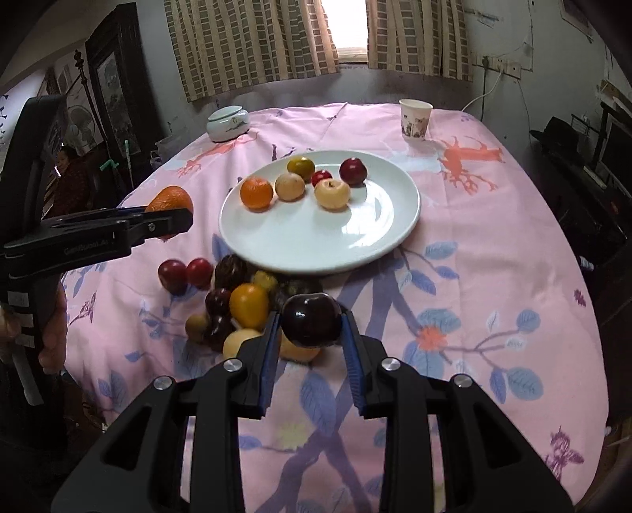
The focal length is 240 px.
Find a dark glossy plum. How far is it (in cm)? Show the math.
Pixel: (310, 317)
Edge pixels: (280, 320), (341, 320)
Apparent size = 341 − 280 = 61 px
Real size ≈ 3.1 cm
Depth = focal length × real size ÷ apparent size = 240 × 3.1 ÷ 61 = 12.2 cm
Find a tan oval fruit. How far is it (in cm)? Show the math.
Pixel: (288, 186)
Edge pixels: (274, 187), (304, 187)
Apparent size = 304 − 274 = 30 px
Real size ≈ 4.2 cm
Depth = focal length × real size ÷ apparent size = 240 × 4.2 ÷ 30 = 33.6 cm
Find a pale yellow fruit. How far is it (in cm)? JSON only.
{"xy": [303, 355], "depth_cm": 17.6}
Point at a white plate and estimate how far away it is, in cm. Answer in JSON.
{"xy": [297, 237], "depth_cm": 28.6}
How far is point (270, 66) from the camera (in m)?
0.916
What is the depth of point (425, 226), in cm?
27.3
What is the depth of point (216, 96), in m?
1.149
